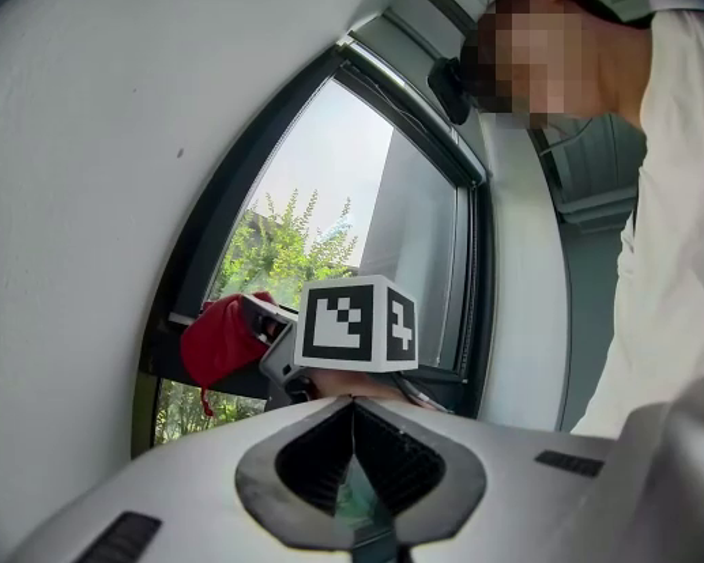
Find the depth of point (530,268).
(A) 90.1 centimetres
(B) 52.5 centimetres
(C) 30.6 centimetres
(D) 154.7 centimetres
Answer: B
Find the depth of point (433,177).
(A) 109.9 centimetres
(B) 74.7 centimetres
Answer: B
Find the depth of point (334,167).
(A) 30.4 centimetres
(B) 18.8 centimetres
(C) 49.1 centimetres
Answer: C
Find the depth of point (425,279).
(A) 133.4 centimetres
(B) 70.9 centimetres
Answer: B
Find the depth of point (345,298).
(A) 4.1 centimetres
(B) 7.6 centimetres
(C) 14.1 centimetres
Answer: C
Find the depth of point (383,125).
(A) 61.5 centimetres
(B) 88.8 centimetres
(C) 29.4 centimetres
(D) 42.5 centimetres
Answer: A
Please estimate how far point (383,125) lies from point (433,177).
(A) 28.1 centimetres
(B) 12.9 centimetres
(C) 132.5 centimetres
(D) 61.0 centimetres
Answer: A
